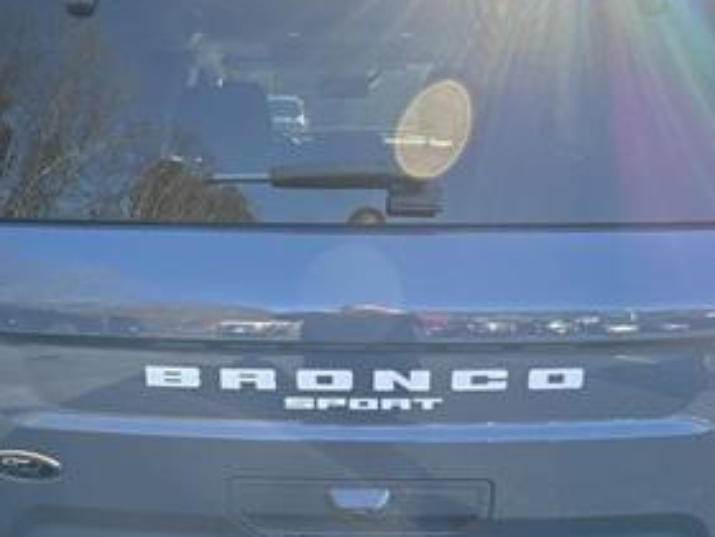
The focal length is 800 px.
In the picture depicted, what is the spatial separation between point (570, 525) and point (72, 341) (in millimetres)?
1023

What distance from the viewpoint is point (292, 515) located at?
1.51 metres

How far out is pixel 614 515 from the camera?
1.55 metres

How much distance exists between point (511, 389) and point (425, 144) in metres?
0.51

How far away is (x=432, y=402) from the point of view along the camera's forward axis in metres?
1.46

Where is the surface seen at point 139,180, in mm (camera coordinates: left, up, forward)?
(428, 168, 1558)

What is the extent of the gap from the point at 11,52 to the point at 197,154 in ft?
1.44

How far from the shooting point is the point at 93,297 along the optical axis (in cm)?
144

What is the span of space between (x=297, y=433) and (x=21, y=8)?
1.03 metres

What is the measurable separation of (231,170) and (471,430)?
683 millimetres

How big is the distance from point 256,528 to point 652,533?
2.59ft

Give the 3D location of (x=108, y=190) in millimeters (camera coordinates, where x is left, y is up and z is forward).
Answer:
(488, 148, 1553)

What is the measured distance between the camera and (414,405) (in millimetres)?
1461

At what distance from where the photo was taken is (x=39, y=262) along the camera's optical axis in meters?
1.46

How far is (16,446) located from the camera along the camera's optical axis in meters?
1.50

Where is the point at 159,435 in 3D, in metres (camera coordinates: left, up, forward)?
(0.38, -0.32, 1.47)

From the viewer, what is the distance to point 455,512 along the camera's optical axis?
1.52 metres

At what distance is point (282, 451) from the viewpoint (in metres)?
1.47
